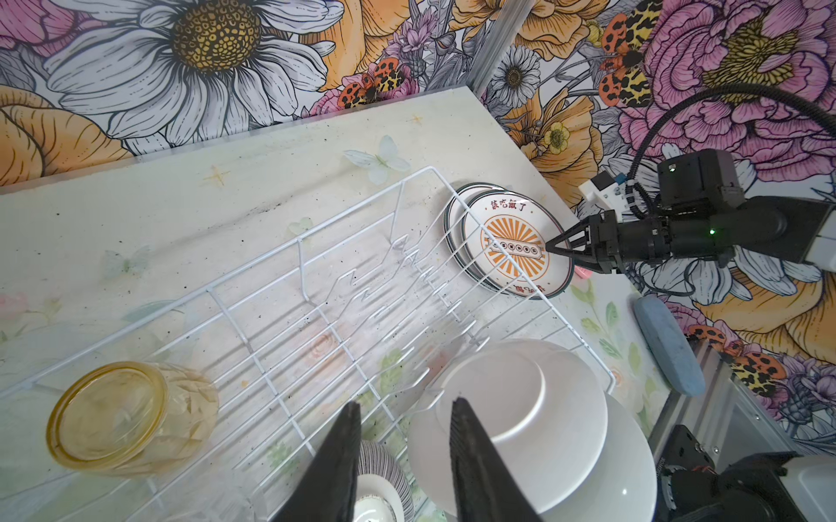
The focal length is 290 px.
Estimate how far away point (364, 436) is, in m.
0.334
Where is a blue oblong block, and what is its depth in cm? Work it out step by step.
Position in the image: (669, 348)
Opposite edges: (652, 355), (686, 338)
Span in pixels = √((686 - 652)² + (355 - 338)²) = 38 px
Real span ≈ 6.3 cm
Distance from the camera = focal length · real span / span in pixels = 290 · 6.3 / 38 = 48.1 cm
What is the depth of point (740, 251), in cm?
50.3
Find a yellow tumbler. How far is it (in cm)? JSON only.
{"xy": [126, 416], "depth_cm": 19.8}
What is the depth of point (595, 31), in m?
0.539
